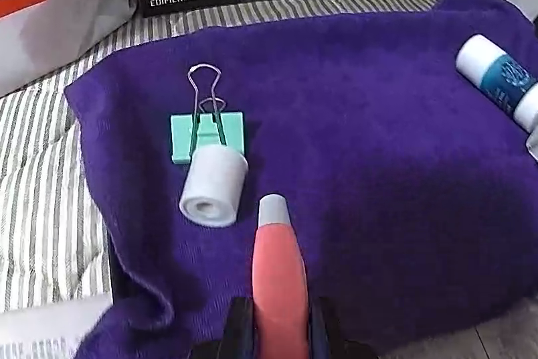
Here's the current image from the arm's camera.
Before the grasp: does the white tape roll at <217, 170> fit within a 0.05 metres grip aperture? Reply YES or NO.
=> YES
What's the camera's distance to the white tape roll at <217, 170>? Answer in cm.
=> 19.7 centimetres from the camera.
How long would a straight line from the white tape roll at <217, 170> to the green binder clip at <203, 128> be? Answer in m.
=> About 0.040 metres.
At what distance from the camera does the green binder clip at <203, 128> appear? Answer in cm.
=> Looks like 22.5 centimetres.
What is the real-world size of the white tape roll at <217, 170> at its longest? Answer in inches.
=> 1.6 inches end to end.
